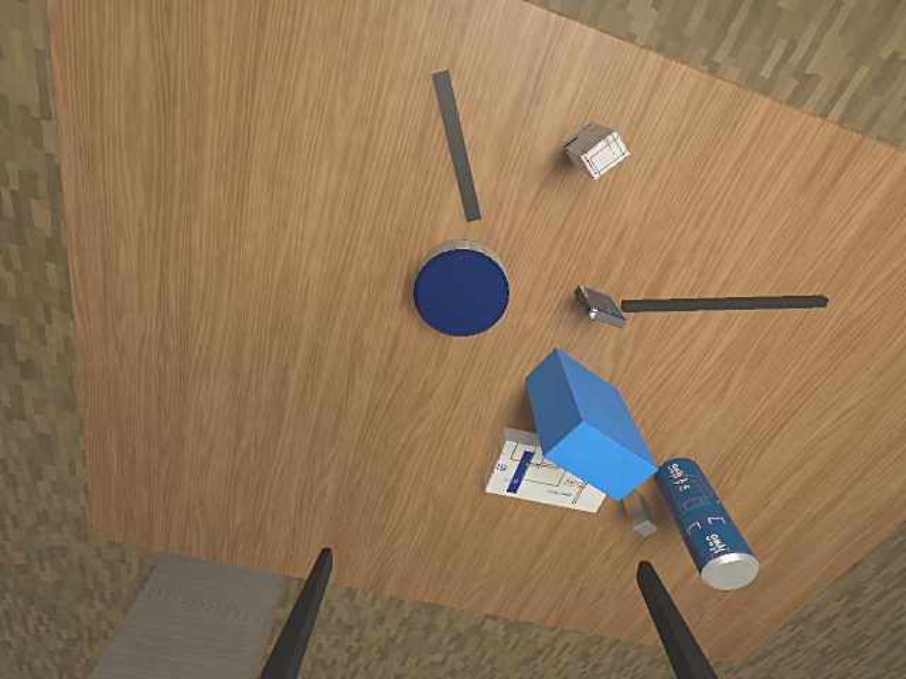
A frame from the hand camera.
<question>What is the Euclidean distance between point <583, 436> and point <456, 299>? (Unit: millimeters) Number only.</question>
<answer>157</answer>
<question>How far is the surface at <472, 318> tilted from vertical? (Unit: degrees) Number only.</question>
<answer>90</answer>
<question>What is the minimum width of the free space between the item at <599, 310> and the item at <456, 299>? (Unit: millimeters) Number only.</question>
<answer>65</answer>
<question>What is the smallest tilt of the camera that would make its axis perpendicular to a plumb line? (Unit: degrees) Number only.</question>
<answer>60</answer>
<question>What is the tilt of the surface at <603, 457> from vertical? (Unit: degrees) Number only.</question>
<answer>90</answer>
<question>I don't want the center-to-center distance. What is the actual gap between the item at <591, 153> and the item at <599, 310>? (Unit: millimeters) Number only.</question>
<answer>109</answer>
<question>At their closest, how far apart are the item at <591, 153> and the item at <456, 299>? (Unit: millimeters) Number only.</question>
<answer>98</answer>
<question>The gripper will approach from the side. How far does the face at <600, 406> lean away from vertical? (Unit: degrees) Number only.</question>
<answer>0</answer>
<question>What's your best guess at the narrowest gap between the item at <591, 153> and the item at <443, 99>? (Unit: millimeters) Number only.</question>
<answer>76</answer>
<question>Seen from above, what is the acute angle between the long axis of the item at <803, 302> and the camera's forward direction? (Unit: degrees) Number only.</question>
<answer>88</answer>
